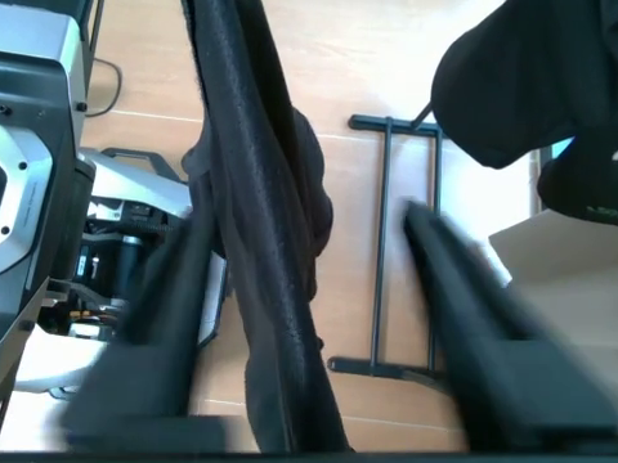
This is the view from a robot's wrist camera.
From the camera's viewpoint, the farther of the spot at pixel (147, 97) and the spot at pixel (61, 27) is the spot at pixel (147, 97).
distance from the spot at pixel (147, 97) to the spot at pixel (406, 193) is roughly 2.7 feet
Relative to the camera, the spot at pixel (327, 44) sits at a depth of 4.2 feet.
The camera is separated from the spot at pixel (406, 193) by 4.1 feet.
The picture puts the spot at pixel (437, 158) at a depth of 4.2 feet.
